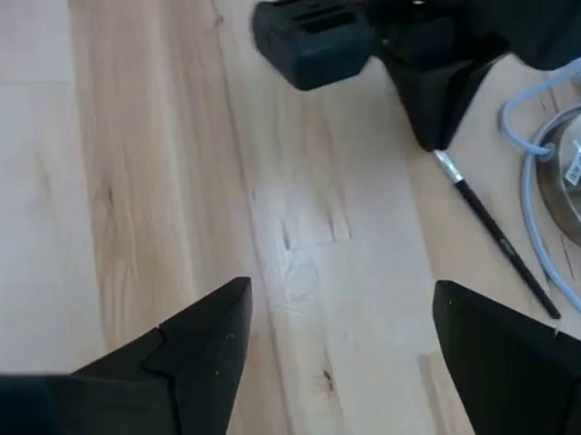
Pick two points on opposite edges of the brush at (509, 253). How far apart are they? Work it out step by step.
Actual size ≈ 12.8 cm
Opposite edges: (436, 150), (557, 320)
Size in pixels = √((557 − 436)² + (320 − 150)²) = 209 px
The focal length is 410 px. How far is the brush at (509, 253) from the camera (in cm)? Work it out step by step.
Distance from the camera = focal length × actual size ÷ size in pixels = 410 × 12.8 ÷ 209 = 25.1 cm
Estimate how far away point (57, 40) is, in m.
0.208
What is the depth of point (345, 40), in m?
0.168
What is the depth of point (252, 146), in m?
0.223
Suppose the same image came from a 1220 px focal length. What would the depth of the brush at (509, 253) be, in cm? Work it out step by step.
Distance from the camera = focal length × actual size ÷ size in pixels = 1220 × 12.8 ÷ 209 = 74.7 cm
